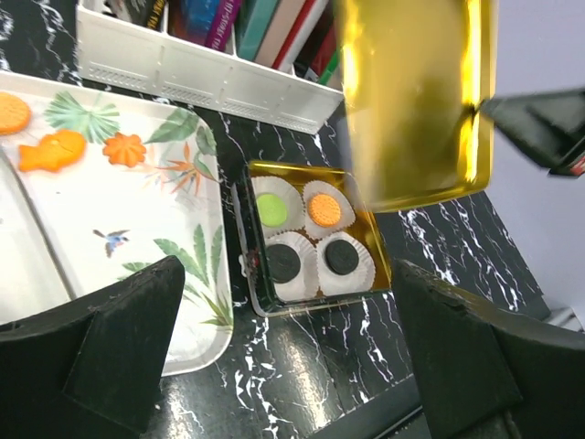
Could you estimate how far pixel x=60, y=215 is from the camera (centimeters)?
About 33.0 centimeters
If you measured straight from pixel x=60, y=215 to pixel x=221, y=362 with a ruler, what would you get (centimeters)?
About 20.7 centimeters
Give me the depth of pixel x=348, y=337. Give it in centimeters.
About 42.9 centimeters
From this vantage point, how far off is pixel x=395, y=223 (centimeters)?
About 56.0 centimeters
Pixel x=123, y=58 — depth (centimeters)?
About 39.8 centimeters
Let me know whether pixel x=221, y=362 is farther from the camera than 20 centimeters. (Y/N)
Y
